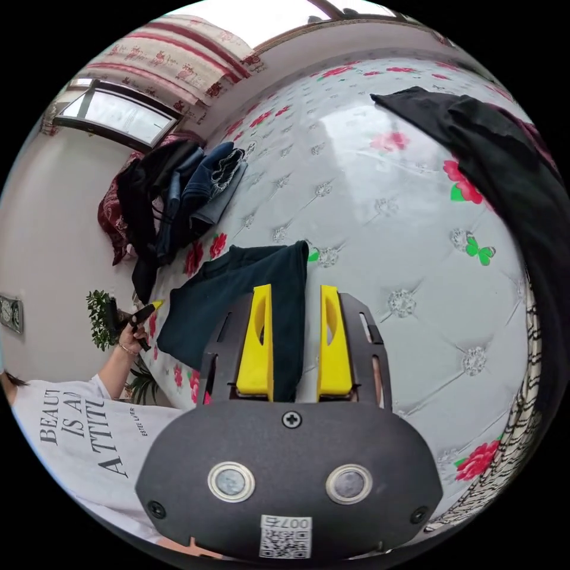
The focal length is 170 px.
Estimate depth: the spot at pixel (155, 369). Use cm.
I'd estimate 64.2 cm.
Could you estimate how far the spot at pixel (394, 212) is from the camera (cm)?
About 19.5 cm.
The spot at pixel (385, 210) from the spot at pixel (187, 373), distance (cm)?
About 63.6 cm apart.
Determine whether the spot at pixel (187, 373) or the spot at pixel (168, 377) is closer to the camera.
The closer one is the spot at pixel (187, 373).
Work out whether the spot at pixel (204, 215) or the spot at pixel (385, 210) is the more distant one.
It's the spot at pixel (204, 215).
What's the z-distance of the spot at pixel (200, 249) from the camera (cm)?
51.0 cm, roughly.
